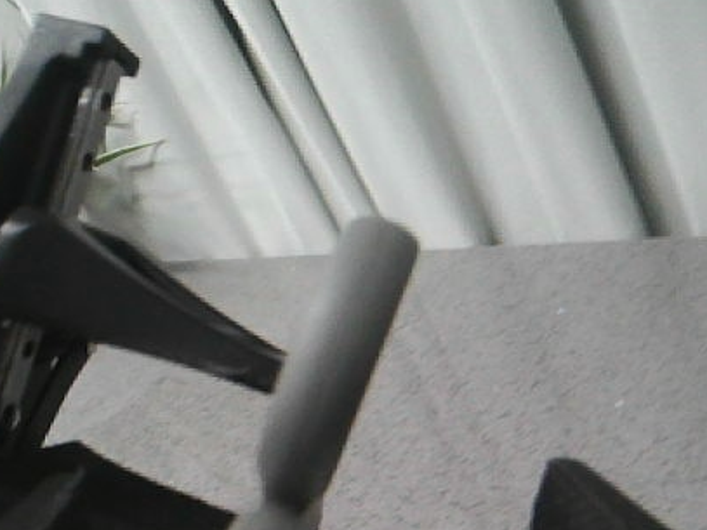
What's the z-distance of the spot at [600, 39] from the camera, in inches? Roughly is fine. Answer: 26
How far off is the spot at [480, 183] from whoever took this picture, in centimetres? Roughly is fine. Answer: 81
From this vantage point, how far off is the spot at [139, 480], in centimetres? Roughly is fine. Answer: 20
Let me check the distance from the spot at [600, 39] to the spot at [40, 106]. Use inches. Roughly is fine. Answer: 21
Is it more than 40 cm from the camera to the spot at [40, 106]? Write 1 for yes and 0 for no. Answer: 0
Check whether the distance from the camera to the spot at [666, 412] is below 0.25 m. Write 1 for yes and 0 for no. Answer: 0
